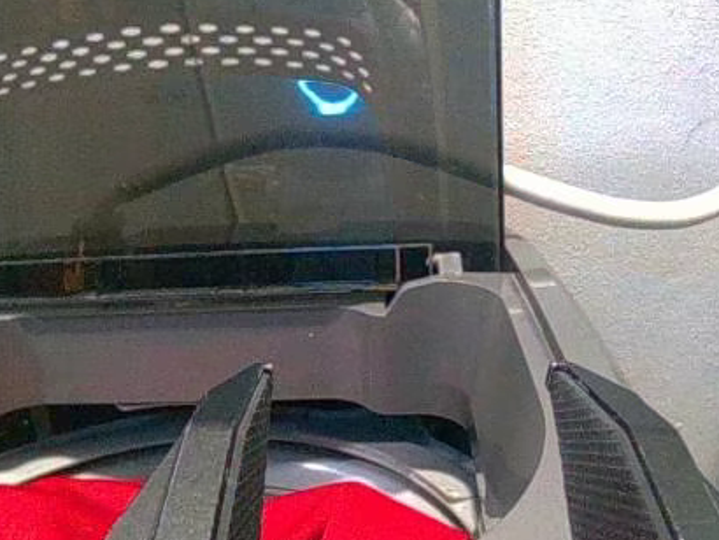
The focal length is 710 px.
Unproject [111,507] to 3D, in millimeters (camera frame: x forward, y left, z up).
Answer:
(366, 131, -125)

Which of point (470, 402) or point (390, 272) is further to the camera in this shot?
point (390, 272)

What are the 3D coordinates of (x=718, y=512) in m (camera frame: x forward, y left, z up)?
(0.076, -0.038, -0.026)

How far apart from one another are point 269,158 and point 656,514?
0.397 meters

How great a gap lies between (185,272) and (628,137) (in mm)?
379

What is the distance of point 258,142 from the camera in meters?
0.449

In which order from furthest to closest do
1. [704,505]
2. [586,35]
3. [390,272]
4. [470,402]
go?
1. [586,35]
2. [390,272]
3. [470,402]
4. [704,505]

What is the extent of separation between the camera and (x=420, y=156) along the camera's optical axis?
435 millimetres

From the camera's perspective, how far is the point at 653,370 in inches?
25.02

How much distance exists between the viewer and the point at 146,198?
466 millimetres

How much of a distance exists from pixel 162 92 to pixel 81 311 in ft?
0.489

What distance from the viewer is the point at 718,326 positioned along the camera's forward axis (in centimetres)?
62.2

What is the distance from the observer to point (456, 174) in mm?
432

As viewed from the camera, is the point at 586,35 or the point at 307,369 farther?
the point at 586,35

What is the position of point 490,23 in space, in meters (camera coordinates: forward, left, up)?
(0.410, -0.074, 0.140)

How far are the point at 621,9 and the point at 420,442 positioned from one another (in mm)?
377

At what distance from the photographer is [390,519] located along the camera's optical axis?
0.265 m

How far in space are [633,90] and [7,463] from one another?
557mm

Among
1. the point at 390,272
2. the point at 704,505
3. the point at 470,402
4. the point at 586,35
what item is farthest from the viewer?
the point at 586,35

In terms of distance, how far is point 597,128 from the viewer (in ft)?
1.950

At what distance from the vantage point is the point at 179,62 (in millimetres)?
439

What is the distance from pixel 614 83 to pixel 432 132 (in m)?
0.235
